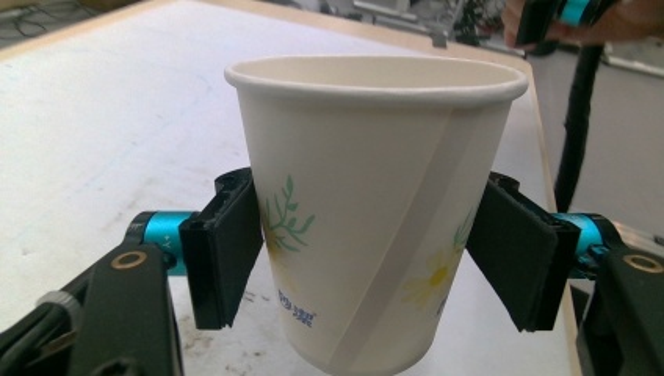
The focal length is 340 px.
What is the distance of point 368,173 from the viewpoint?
62 millimetres

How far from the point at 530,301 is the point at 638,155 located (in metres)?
1.82

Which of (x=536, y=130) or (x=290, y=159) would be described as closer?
(x=290, y=159)

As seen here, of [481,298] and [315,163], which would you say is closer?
[315,163]

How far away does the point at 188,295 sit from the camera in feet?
0.57

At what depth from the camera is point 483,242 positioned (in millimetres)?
85

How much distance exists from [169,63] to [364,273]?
366mm

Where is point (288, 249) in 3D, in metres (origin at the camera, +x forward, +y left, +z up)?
(0.079, 0.010, -0.015)

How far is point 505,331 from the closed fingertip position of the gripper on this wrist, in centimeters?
12.2

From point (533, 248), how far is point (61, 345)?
8.7cm

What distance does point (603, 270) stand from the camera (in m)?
0.06

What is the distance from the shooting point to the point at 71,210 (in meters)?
0.21

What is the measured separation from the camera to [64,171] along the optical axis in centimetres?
22.9

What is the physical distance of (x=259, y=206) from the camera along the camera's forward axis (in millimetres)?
86

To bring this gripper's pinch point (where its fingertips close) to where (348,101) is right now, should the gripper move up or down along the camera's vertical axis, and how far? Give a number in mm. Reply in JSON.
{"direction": "up", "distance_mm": 21}

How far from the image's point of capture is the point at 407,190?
63 millimetres

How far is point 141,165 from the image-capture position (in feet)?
0.79

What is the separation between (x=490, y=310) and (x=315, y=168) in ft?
0.54

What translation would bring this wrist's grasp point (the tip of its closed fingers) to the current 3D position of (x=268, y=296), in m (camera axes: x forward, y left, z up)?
(0.064, 0.043, -0.051)

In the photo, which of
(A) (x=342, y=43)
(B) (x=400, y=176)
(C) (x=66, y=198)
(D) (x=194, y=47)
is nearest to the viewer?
(B) (x=400, y=176)

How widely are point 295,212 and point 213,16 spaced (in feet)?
1.61

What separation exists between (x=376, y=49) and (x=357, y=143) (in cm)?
41.7

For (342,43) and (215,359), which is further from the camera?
(342,43)

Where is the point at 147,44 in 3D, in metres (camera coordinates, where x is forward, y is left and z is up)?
(0.385, 0.209, 0.162)

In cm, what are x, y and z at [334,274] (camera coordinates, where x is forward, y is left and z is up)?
(7.5, -0.1, -2.0)

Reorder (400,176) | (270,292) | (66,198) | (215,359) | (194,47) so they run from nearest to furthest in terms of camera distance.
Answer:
(400,176), (215,359), (270,292), (66,198), (194,47)

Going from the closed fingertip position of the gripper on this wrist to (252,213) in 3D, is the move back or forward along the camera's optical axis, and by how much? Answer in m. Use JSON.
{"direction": "back", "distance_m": 0.026}
